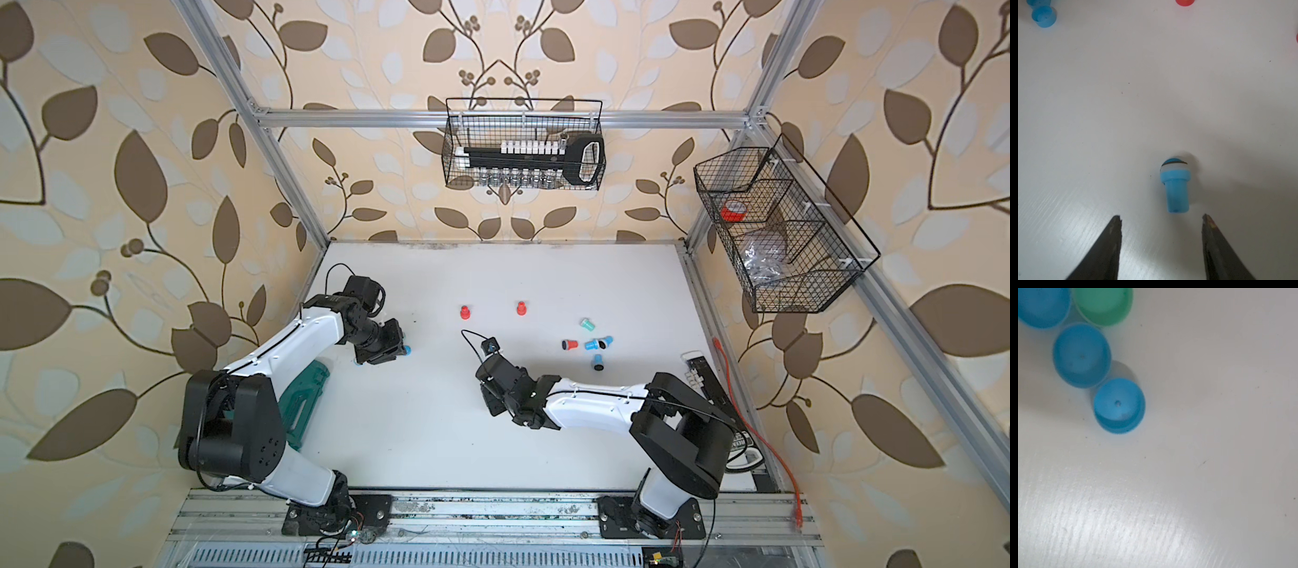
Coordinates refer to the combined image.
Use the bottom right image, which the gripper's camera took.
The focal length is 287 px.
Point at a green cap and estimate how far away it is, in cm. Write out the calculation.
Position in the image: (1102, 290)
Edges: (1072, 290), (1132, 290)
Size in the image = 1132 - 1072 = 60 px
Actual size: about 2.6 cm
Depth = focal length * actual size / size in the image = 287 * 2.6 / 60 = 12.4 cm
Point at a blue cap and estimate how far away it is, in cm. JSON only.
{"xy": [1036, 288], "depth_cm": 12.0}
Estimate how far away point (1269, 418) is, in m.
0.177
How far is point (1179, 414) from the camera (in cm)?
15.9
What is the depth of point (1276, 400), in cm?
17.4
